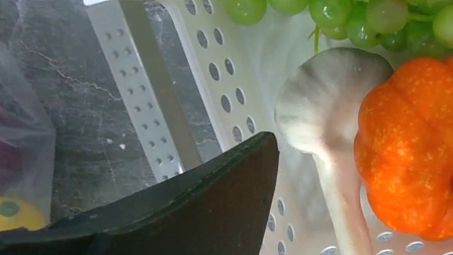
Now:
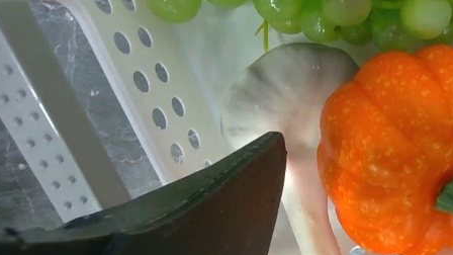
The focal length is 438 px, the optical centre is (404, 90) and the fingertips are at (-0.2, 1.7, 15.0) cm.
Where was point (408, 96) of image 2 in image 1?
[434, 94]
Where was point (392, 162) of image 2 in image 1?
[417, 149]
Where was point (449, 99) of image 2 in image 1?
out of view
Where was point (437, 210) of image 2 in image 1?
out of view
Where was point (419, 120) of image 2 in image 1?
[442, 114]
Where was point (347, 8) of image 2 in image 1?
[386, 18]
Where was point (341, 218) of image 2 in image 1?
[371, 197]
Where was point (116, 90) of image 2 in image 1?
[196, 77]
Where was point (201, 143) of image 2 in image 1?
[256, 128]
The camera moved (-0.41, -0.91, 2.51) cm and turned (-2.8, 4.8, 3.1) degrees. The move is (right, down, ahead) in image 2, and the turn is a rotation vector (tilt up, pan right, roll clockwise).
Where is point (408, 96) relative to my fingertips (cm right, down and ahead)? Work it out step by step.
Match in image 1: (434, 94)
Lens distortion: small
Without the rotation = (434, 94) rotated by (2.8, -4.8, -3.1) degrees = (397, 72)
Parallax in y = 72 − 96 = -24 px
Pixels from centre = 72 − 90 = -18 px
Depth = (focal length × move down − pixels from centre × move ahead) ÷ parallax = (438 × (-0.91) − (-18) × 2.51) ÷ (-24) = (-398.58 − (-45.18)) ÷ (-24) = -353.4 ÷ (-24) = 14.7 cm
Right of the camera = (x − centre x) × depth ÷ focal length = (408 − 404) × 14.7 ÷ 438 = 0.1 cm
Down from the camera = (y − centre y) × depth ÷ focal length = (96 − 90) × 14.7 ÷ 438 = 0.2 cm
Offset = (right, down, depth) − fingertips = (0.1, 0.2, 14.7) − (-0.2, 1.7, 15.0) = (0.3, -1.5, -0.3) cm
Between the fingers? maybe
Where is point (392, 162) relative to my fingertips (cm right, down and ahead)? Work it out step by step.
Match in image 1: (417, 149)
Lens distortion: small
Without the rotation = (417, 149) rotated by (2.8, -4.8, -3.1) degrees = (383, 128)
Parallax in y = 128 − 162 = -34 px
Pixels from centre = 128 − 90 = 38 px
Depth = (focal length × move down − pixels from centre × move ahead) ÷ parallax = (438 × (-0.91) − 38 × 2.51) ÷ (-34) = (-398.58 − 95.38) ÷ (-34) = -493.96 ÷ (-34) = 14.5 cm
Right of the camera = (x − centre x) × depth ÷ focal length = (392 − 404) × 14.5 ÷ 438 = -0.4 cm
Down from the camera = (y − centre y) × depth ÷ focal length = (162 − 90) × 14.5 ÷ 438 = 2.4 cm
Offset = (right, down, depth) − fingertips = (-0.4, 2.4, 14.5) − (-0.2, 1.7, 15.0) = (-0.2, 0.7, -0.5) cm
Between the fingers? yes
